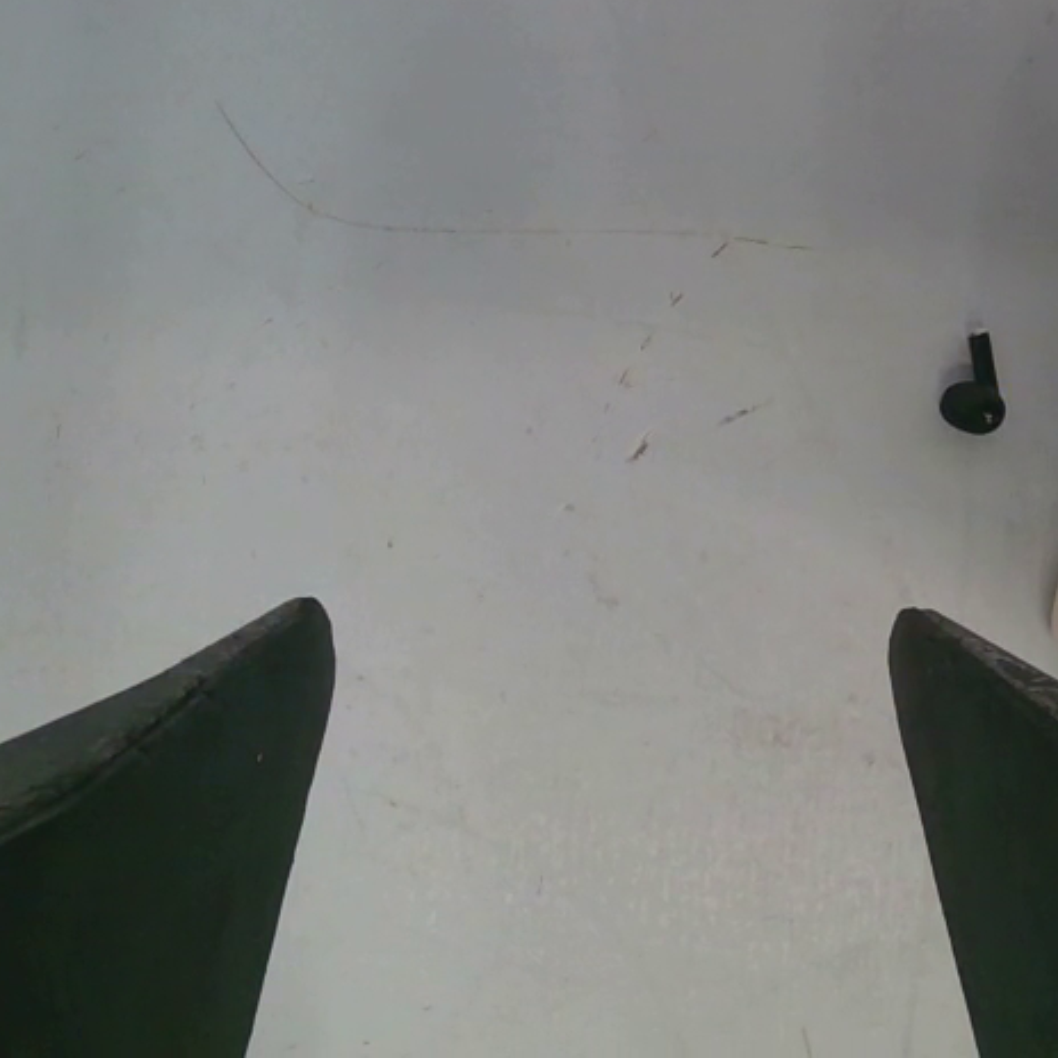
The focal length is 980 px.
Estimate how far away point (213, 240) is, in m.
0.26
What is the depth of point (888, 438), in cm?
29.5
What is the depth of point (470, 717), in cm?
27.6
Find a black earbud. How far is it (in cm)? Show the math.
Location: (970, 402)
Opposite edges: (972, 334), (972, 432)
Span in pixels = 432 - 334 = 98 px
True span ≈ 3.0 cm
Distance = focal length * true span / span in pixels = 980 * 3.0 / 98 = 30.0 cm
